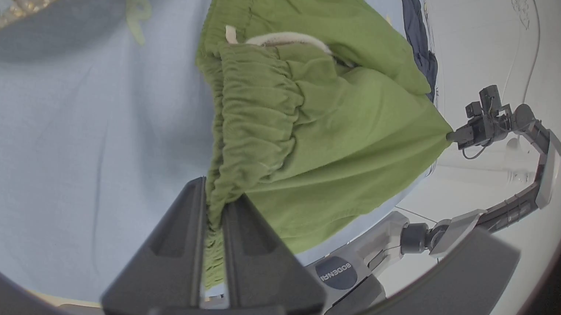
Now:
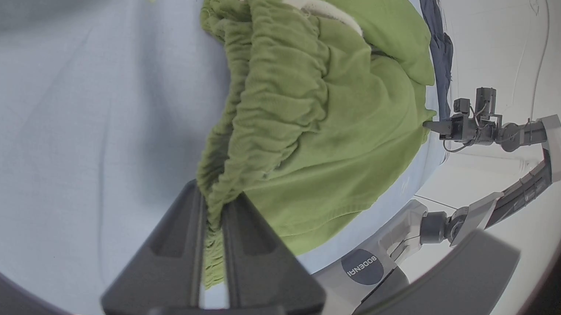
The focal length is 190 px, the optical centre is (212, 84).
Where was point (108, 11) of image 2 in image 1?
[107, 51]
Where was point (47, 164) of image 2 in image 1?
[58, 169]
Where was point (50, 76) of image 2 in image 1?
[62, 101]
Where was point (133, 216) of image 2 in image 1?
[124, 211]
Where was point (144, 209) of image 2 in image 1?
[133, 206]
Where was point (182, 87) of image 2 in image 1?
[164, 112]
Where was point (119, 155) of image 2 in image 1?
[115, 163]
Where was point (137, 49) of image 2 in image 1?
[129, 82]
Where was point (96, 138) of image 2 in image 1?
[97, 150]
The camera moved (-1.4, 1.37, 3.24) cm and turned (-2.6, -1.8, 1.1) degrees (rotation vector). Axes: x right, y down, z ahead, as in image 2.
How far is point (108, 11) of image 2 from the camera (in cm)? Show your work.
Match in image 1: (107, 51)
Lens distortion: too large to triangulate
Estimated depth ~ 9.9 cm
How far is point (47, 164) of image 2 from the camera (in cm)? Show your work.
Match in image 1: (58, 169)
Lens distortion: too large to triangulate
Estimated depth ~ 8.1 cm
